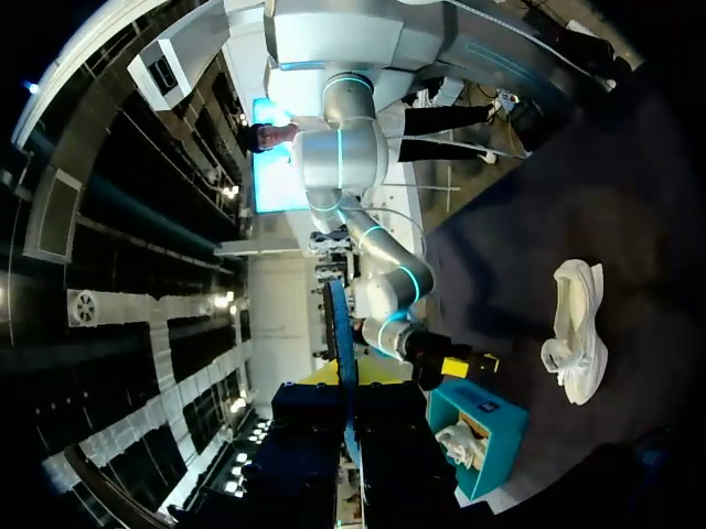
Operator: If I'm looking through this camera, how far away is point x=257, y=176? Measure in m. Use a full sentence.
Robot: From the viewpoint of this photo, point x=257, y=176 is 1.76 m away.
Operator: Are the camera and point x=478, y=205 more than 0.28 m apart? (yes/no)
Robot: yes
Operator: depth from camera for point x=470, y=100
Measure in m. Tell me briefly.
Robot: By my estimate, point x=470, y=100 is 1.45 m from the camera.
